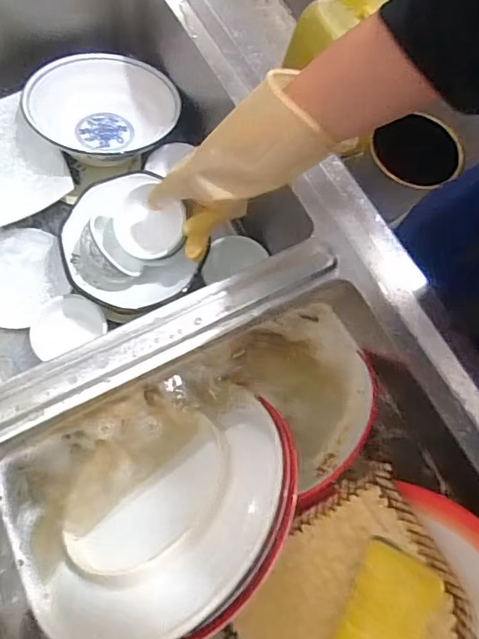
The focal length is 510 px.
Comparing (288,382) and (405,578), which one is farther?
(288,382)

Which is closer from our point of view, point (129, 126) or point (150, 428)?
point (150, 428)

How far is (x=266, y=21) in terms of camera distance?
1714mm

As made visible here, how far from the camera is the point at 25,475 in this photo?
1.690 feet

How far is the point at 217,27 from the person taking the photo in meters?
0.614

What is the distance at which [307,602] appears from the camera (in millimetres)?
523

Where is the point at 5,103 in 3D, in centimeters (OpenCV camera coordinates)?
(-35.9, -33.1, 68.9)

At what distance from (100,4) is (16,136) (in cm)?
24.0

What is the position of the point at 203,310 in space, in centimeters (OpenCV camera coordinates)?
(-3.9, -1.4, 50.0)

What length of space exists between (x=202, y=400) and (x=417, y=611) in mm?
255

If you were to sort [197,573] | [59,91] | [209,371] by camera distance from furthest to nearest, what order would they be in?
[59,91] > [209,371] > [197,573]

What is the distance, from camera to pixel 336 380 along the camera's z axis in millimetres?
593

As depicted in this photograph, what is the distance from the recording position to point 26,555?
49.9cm

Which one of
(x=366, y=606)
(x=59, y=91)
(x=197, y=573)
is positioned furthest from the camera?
(x=59, y=91)

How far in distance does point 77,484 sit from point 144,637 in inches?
6.35

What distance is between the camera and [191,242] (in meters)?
0.572

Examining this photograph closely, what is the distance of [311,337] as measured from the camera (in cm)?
60.2

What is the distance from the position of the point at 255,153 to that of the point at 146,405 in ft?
0.933

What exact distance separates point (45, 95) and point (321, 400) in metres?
0.588

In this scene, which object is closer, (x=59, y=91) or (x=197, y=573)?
(x=197, y=573)

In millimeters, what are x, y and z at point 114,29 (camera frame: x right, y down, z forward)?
(-201, -470, 733)

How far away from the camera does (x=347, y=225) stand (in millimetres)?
556

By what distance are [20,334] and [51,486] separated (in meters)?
0.229
